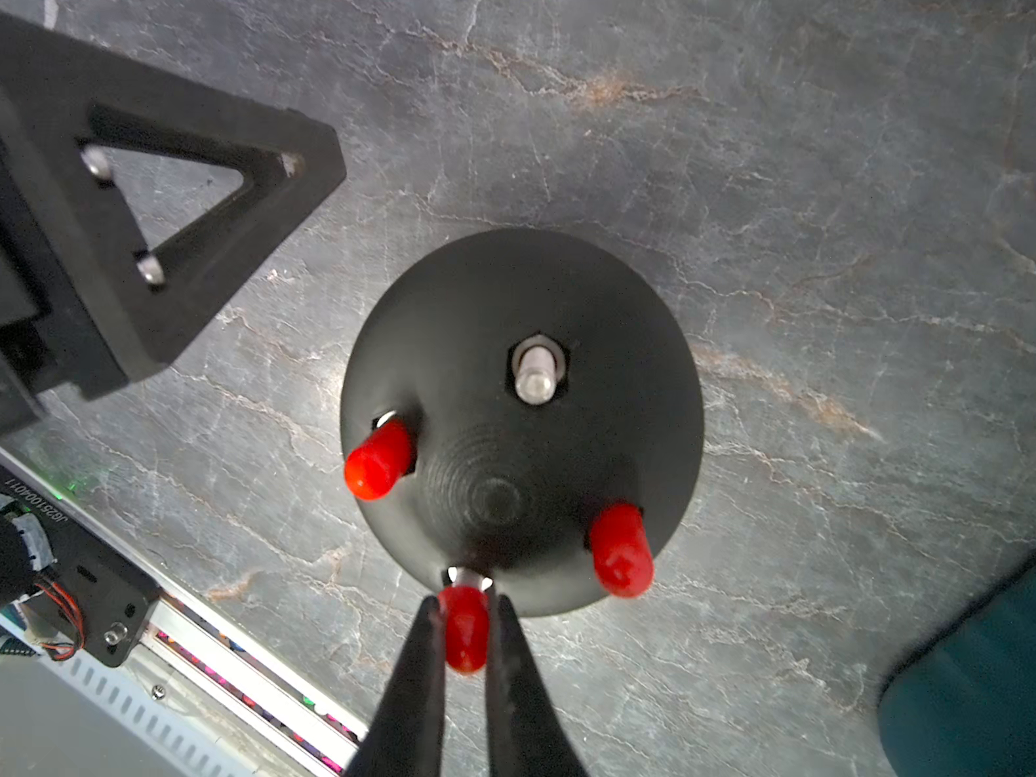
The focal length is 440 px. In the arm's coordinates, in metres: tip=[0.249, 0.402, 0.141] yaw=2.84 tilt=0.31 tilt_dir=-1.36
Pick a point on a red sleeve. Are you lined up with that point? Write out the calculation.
Red sleeve: pixel (465, 631)
Spot straight below the gripper: (462, 626)
Offset right in the picture ≈ 0.001 m
Offset up in the picture ≈ 0.003 m
Picture right, in the arm's axes = (cos(yaw), sin(yaw)) = (cos(2.84), sin(2.84)) = (-0.955, 0.297)
Picture up, in the arm's axes = (-sin(yaw), cos(yaw)) = (-0.297, -0.955)
Move = offset right × picture right + offset up × picture up = 0.001 × (-0.955, 0.297) + 0.003 × (-0.297, -0.955) = (-0.002, -0.003) m
New position = tip + move = (0.249, 0.402) + (-0.002, -0.003) = (0.247, 0.399) m
Length of the move = √((-0.002)² + (-0.003)²) = 0.004 m
Lined up (within 0.02 m)? 0.004 < 0.02, so yes
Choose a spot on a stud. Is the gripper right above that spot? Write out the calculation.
Stud: pixel (465, 574)
Spot straight below the gripper: (462, 626)
Offset right in the picture ≈ -0.001 m
Offset up in the picture ≈ 0.005 m
Picture right, in the arm's axes = (cos(yaw), sin(yaw)) = (cos(2.84), sin(2.84)) = (-0.955, 0.297)
Picture up, in the arm's axes = (-sin(yaw), cos(yaw)) = (-0.297, -0.955)
Move = offset right × picture right + offset up × picture up = -0.001 × (-0.955, 0.297) + 0.005 × (-0.297, -0.955) = (-0.001, -0.005) m
New position = tip + move = (0.249, 0.402) + (-0.001, -0.005) = (0.248, 0.397) m
Length of the move = √((-0.001)² + (-0.005)²) = 0.005 m
Lined up (within 0.02 m)? 0.005 < 0.02, so yes
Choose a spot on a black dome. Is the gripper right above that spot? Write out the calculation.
Black dome: pixel (542, 454)
Spot straight below the gripper: (462, 626)
Offset right in the picture ≈ 0.016 m
Offset up in the picture ≈ 0.032 m
Picture right, in the arm's axes = (cos(yaw), sin(yaw)) = (cos(2.84), sin(2.84)) = (-0.955, 0.297)
Picture up, in the arm's axes = (-sin(yaw), cos(yaw)) = (-0.297, -0.955)
Move = offset right × picture right + offset up × picture up = 0.016 × (-0.955, 0.297) + 0.032 × (-0.297, -0.955) = (-0.025, -0.026) m
New position = tip + move = (0.249, 0.402) + (-0.025, -0.026) = (0.224, 0.376) m
Length of the move = √((-0.025)² + (-0.026)²) = 0.036 m
Lined up (within 0.02 m)? 0.036 ≥ 0.02, so no
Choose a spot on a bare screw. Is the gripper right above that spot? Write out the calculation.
Bare screw: pixel (536, 373)
Spot straight below the gripper: (462, 626)
Offset right in the picture ≈ 0.014 m
Offset up in the picture ≈ 0.050 m
Picture right, in the arm's axes = (cos(yaw), sin(yaw)) = (cos(2.84), sin(2.84)) = (-0.955, 0.297)
Picture up, in the arm's axes = (-sin(yaw), cos(yaw)) = (-0.297, -0.955)
Move = offset right × picture right + offset up × picture up = 0.014 × (-0.955, 0.297) + 0.050 × (-0.297, -0.955) = (-0.028, -0.044) m
New position = tip + move = (0.249, 0.402) + (-0.028, -0.044) = (0.221, 0.358) m
Length of the move = √((-0.028)² + (-0.044)²) = 0.052 m
Lined up (within 0.02 m)? 0.052 ≥ 0.02, so no
